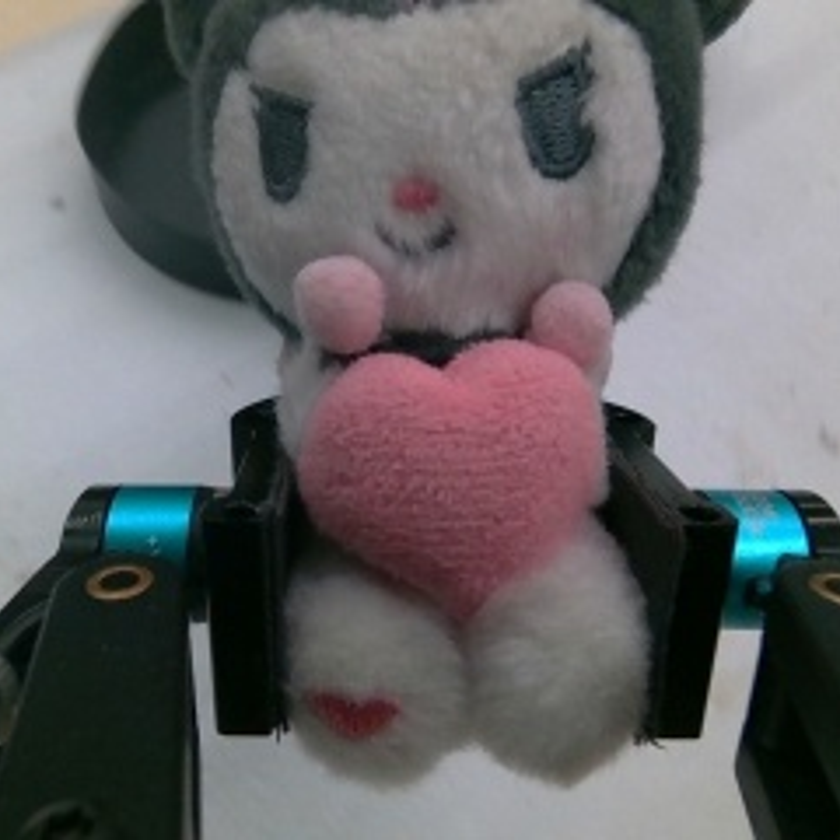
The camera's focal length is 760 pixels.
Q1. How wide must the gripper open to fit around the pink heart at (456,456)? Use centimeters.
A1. Approx. 2.9 centimeters

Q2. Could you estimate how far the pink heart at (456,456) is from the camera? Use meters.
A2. Approx. 0.076 meters

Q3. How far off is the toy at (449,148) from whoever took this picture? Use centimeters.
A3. Approx. 7.8 centimeters

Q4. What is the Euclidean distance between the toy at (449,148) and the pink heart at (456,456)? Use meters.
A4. Approx. 0.032 meters

